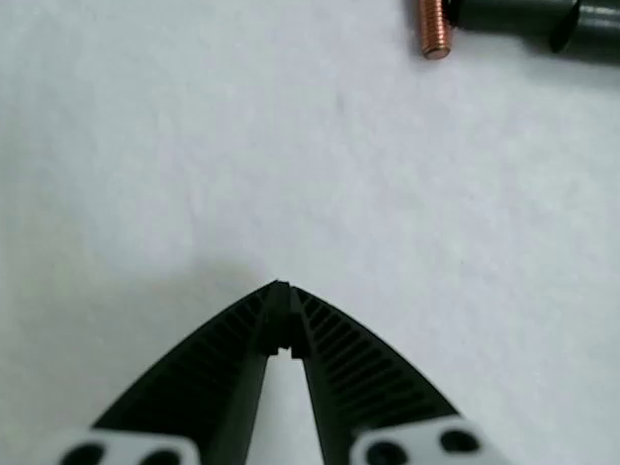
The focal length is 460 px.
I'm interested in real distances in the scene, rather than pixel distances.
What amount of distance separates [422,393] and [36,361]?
0.13 m

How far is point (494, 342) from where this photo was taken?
15.7 centimetres

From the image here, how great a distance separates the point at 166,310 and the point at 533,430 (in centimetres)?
13.0

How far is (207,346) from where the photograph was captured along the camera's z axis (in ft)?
0.34

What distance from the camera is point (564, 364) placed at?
0.509 ft

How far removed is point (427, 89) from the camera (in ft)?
0.56

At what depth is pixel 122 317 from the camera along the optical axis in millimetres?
157

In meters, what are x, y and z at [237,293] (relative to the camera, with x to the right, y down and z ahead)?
(-0.026, 0.022, 0.161)

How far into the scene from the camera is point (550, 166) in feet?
0.54

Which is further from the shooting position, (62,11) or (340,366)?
(62,11)

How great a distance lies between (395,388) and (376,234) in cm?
7.8

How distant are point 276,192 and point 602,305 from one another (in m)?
0.12

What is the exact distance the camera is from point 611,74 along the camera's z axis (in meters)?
0.17

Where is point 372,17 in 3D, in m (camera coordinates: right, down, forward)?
(0.024, -0.081, 0.173)

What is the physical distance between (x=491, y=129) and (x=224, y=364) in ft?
0.42

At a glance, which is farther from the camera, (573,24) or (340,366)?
(573,24)

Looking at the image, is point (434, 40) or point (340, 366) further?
point (434, 40)

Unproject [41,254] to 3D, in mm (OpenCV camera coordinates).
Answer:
(-93, 8, 160)

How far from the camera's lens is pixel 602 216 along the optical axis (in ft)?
0.53

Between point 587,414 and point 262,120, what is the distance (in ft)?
0.50

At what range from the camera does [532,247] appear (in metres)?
0.16
